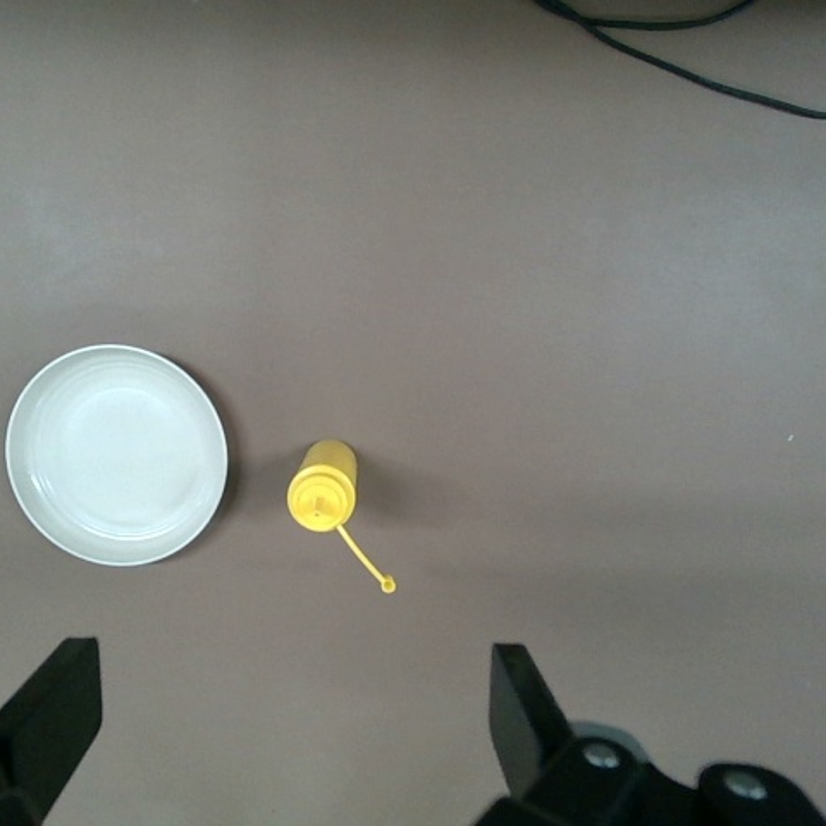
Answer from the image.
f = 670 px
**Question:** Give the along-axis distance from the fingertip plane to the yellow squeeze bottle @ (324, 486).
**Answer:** Approximately 285 mm

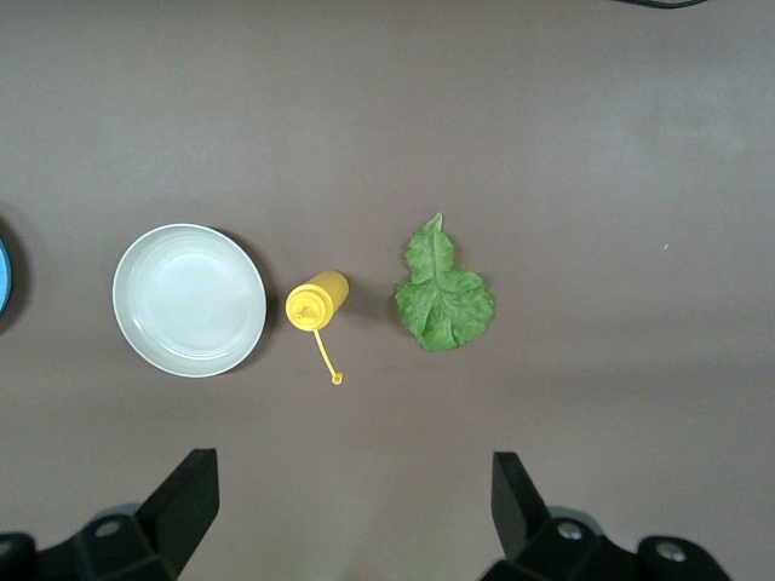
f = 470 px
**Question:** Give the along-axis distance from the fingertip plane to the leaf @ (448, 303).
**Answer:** Approximately 419 mm

